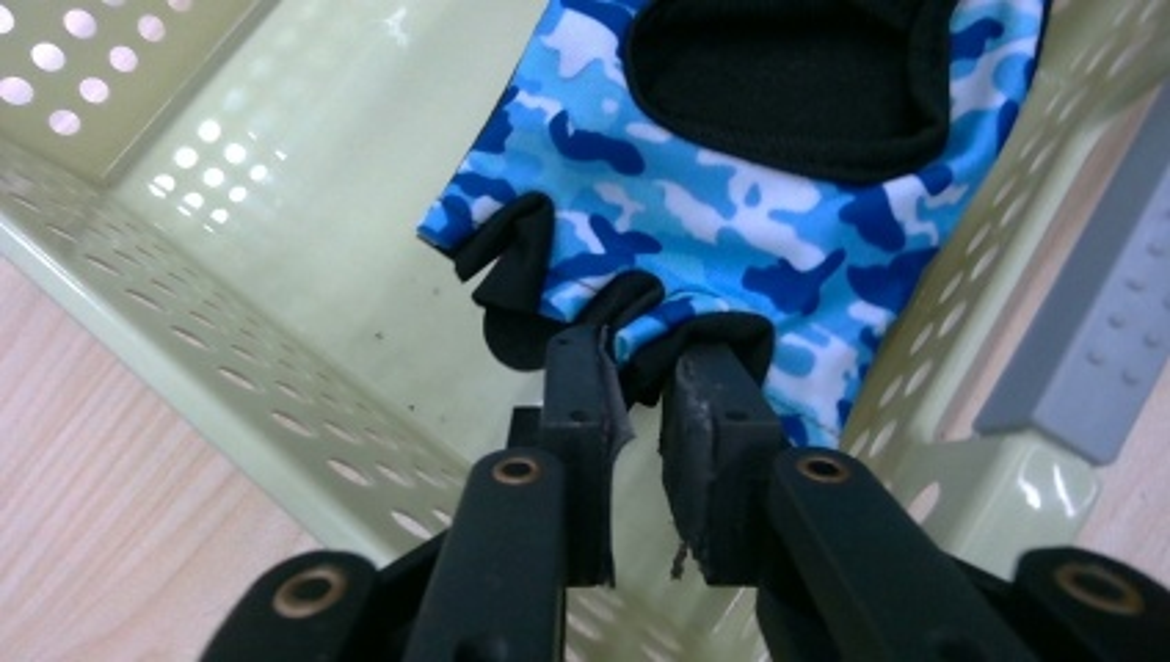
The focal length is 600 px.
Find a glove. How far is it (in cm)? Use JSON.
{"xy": [713, 186], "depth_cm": 10.1}
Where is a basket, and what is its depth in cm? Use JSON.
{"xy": [238, 136], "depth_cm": 22.0}
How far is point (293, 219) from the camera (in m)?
0.206
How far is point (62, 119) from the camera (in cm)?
20.5
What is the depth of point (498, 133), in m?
0.096
